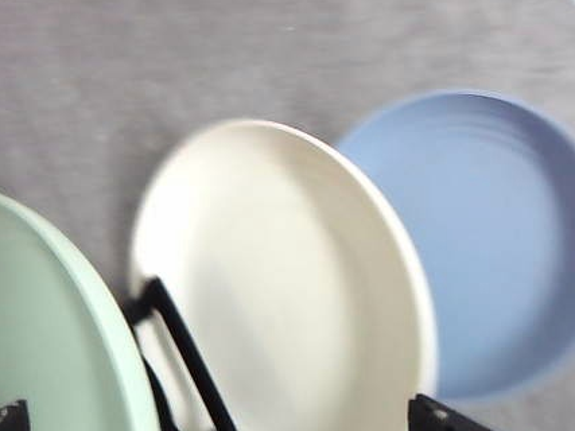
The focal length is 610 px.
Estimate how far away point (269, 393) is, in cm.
34.6
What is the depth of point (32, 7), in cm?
51.5
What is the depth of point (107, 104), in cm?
49.6
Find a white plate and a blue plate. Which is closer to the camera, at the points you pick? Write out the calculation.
White plate: pixel (283, 309), depth ~ 33.3 cm
Blue plate: pixel (501, 240), depth ~ 39.1 cm
Depths: 33.3 < 39.1
Answer: white plate
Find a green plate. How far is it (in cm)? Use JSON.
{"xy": [28, 321], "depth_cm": 26.7}
